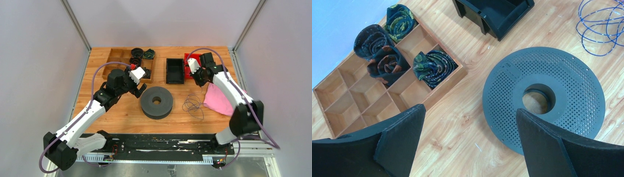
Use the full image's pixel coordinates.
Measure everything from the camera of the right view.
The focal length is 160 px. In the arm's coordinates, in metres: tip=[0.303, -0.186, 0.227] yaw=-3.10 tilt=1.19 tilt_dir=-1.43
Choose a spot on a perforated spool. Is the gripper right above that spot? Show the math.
Perforated spool: at (569, 84)
Going straight down, the gripper lands at: (491, 124)
Offset right in the picture ≈ 0.135 m
Offset up in the picture ≈ 0.065 m
Picture right, in the arm's axes = (cos(yaw), sin(yaw)) = (cos(-3.10), sin(-3.10)) = (-0.999, -0.042)
Picture up, in the arm's axes = (-sin(yaw), cos(yaw)) = (0.042, -0.999)
Move = offset right * picture right + offset up * picture up = 0.135 * (-0.999, -0.042) + 0.065 * (0.042, -0.999) = (-0.132, -0.071) m
New position = tip + move = (0.303, -0.186) + (-0.132, -0.071) = (0.171, -0.257) m
Distance to move = sqrt((-0.132)^2 + (-0.071)^2) = 0.150 m
Lined up (within 0.02 m)? 0.150 >= 0.02, so no
